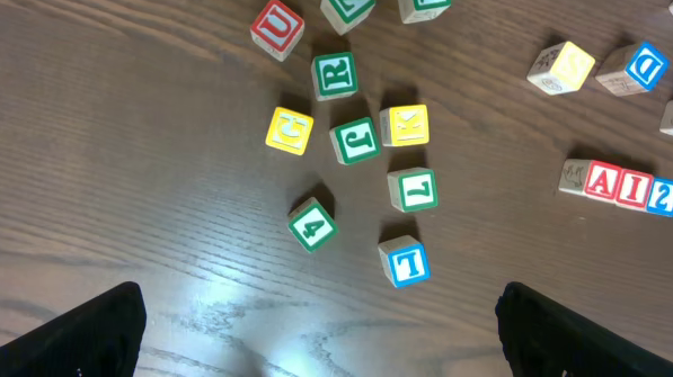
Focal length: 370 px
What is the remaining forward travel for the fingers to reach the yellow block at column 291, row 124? 19.4 centimeters
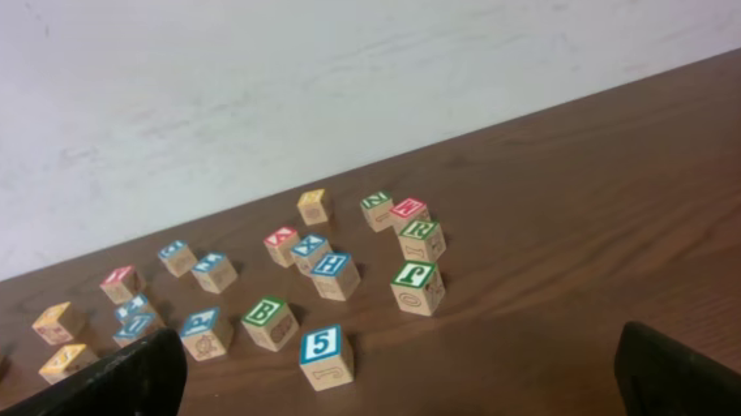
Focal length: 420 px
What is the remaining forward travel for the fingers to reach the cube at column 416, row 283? 20.1 centimeters
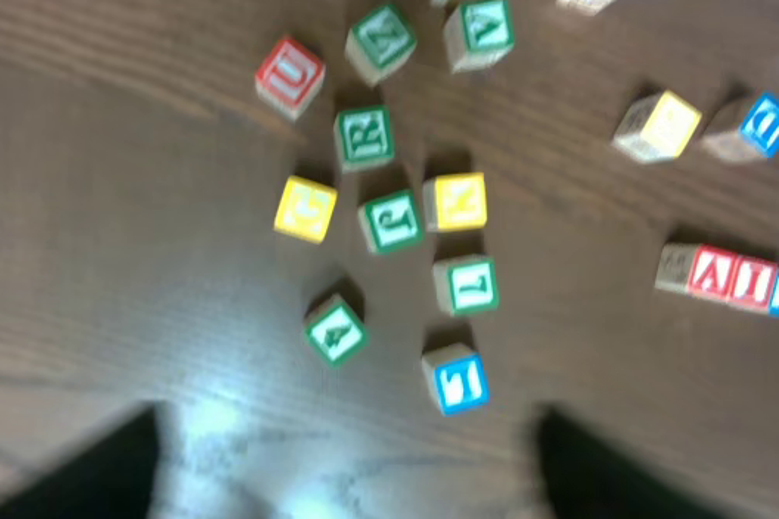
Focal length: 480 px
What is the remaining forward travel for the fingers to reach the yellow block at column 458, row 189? 20.4 centimeters
